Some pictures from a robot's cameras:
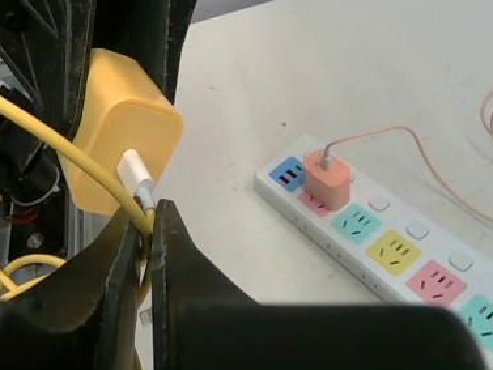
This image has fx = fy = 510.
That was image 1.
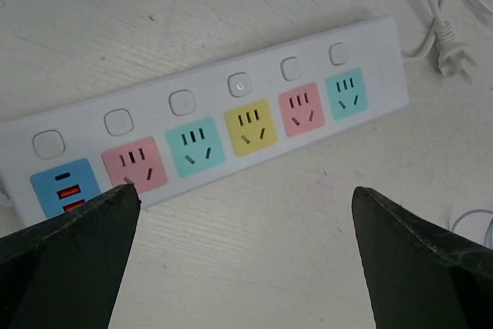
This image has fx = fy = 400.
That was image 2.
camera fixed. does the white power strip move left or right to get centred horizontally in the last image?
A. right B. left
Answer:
A
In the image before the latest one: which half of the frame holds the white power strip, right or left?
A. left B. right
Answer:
B
